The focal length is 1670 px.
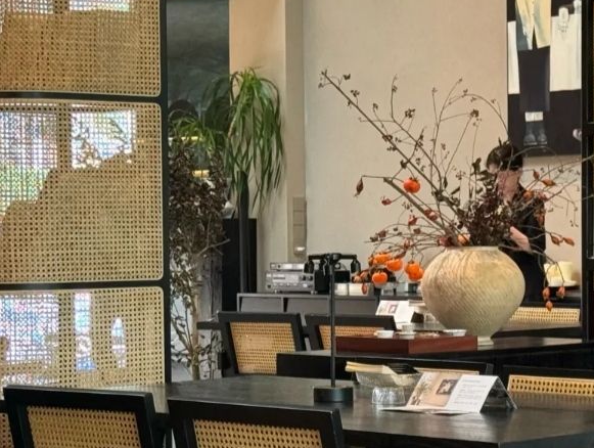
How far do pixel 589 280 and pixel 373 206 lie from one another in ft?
14.9

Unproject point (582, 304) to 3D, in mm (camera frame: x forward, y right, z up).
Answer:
(6679, 1142, -321)

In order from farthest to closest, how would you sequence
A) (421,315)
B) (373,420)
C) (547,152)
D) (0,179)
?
(547,152)
(421,315)
(0,179)
(373,420)

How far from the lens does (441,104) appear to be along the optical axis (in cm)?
1088

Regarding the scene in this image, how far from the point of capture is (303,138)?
38.6ft

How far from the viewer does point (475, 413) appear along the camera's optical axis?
377cm

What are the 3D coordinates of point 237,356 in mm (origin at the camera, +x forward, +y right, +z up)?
(6913, -246, -549)

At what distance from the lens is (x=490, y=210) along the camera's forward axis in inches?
238

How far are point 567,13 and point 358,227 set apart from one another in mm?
2169

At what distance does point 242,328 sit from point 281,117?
494cm

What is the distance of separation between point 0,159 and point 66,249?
0.31m

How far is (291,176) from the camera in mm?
11665

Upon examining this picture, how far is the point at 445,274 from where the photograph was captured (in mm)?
5835

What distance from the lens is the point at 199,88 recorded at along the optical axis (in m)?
13.6

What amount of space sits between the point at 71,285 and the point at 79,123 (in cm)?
46

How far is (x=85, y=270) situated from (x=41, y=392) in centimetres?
94

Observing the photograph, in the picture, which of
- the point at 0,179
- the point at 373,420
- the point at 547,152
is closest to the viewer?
the point at 373,420

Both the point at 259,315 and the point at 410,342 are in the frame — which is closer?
the point at 410,342

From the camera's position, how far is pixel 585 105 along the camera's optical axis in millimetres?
6782

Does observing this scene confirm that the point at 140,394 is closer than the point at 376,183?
Yes

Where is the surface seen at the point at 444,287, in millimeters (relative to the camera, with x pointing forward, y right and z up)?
(5841, 515, -224)

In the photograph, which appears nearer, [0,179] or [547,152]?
[0,179]

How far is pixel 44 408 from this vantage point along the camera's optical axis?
388 cm
